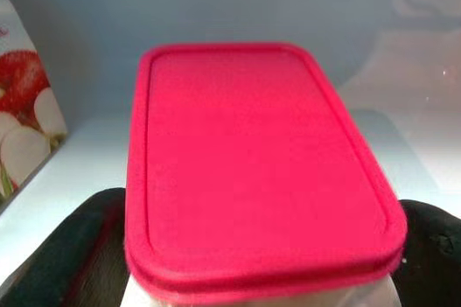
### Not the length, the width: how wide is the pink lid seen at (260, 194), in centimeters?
5.9 centimeters

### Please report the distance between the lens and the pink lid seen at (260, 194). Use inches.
3.0 inches

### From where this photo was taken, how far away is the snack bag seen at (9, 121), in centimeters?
14.7 centimeters

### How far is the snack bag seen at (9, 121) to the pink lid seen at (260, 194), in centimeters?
12.5 centimeters

